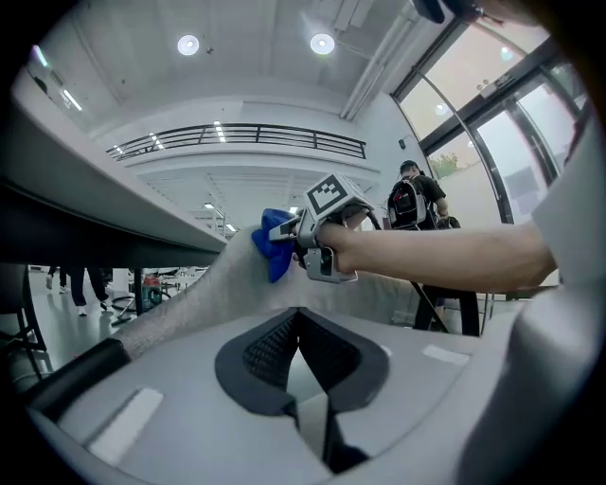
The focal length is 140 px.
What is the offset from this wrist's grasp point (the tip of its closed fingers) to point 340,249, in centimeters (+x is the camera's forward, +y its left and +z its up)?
(9.3, -5.0, 4.1)

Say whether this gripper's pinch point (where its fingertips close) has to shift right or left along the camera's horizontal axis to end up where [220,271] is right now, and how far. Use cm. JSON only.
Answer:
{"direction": "left", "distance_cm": 14.0}

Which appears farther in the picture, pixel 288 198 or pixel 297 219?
pixel 288 198

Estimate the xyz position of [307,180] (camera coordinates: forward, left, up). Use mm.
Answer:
(3343, -158, 1480)

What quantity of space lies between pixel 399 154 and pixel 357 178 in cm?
98.1

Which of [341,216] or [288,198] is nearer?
[341,216]

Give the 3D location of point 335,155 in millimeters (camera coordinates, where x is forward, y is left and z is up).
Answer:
(2627, -711, 1737)

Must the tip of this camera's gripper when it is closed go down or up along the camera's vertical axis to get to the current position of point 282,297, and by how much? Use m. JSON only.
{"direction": "down", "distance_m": 0.069}

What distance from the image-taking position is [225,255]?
0.239 m

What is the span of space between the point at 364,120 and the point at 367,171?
176.2cm

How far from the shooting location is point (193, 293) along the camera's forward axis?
0.158 m

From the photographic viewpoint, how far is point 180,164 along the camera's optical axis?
2.045m

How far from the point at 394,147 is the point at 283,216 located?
10.965 feet

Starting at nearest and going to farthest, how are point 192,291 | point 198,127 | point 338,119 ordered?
point 192,291, point 198,127, point 338,119

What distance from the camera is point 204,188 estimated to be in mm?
3196

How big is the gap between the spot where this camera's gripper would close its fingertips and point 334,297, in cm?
25.6

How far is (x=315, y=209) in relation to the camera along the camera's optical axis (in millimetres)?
199

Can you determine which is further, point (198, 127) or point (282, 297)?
point (198, 127)

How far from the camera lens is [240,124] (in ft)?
8.425

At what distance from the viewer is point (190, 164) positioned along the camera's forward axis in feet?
6.859

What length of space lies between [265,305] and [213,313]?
0.108m

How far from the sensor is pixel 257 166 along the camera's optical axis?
235.1cm

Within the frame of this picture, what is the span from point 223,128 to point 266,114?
1166 mm

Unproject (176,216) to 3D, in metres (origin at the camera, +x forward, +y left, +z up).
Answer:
(0.111, 0.118, 0.023)

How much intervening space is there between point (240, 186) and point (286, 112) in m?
2.340

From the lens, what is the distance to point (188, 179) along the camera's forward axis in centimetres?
271.1

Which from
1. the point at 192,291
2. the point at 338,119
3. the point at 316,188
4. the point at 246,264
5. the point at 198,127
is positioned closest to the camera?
the point at 192,291
